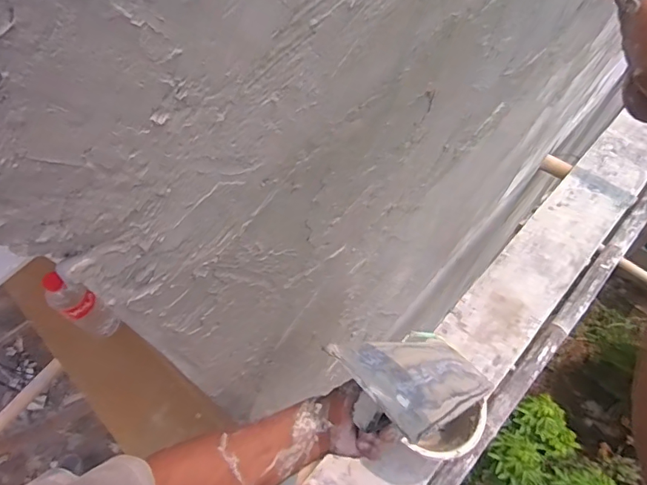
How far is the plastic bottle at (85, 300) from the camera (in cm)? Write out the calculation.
Edge pixels: (42, 278), (116, 330)
Actual span: about 15.6 cm
Span in the image = sqrt((116 - 42)^2 + (330 - 278)^2) = 90 px
Focal length: about 450 px
Depth = focal length * actual span / span in the image = 450 * 15.6 / 90 = 78.0 cm
